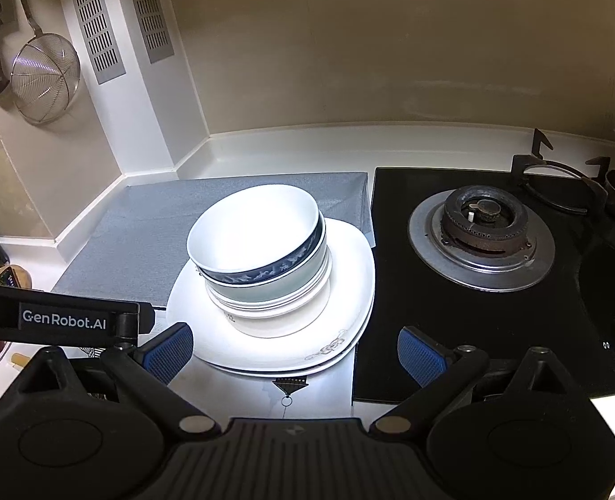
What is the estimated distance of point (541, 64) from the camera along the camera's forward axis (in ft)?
1.435

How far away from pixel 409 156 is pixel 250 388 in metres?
0.492

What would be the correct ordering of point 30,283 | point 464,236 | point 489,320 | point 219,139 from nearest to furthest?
1. point 489,320
2. point 464,236
3. point 30,283
4. point 219,139

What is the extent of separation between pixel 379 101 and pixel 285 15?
240 millimetres

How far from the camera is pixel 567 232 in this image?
35.6 centimetres

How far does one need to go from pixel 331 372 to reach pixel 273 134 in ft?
1.689

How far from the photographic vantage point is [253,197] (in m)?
0.312

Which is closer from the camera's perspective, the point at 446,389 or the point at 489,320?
the point at 446,389

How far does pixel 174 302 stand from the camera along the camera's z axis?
0.331m

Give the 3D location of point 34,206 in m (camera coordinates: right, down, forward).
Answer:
(-0.458, -0.073, 0.416)

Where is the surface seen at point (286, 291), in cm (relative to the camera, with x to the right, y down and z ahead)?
(-1.6, 3.2, 26.0)

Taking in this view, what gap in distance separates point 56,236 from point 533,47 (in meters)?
0.940

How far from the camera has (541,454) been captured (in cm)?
4.0

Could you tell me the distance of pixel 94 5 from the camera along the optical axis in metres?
0.369

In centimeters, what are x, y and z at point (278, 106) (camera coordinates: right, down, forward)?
(-5.7, -28.7, 61.7)

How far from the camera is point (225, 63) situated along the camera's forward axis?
0.569 metres

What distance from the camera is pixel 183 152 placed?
0.608 m

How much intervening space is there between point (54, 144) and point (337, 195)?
50.6 cm

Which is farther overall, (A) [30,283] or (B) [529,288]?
(A) [30,283]

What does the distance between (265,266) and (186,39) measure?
57.3 centimetres

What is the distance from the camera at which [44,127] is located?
41.1 centimetres

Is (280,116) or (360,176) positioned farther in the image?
(280,116)

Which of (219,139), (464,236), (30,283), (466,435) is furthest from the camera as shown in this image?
(219,139)
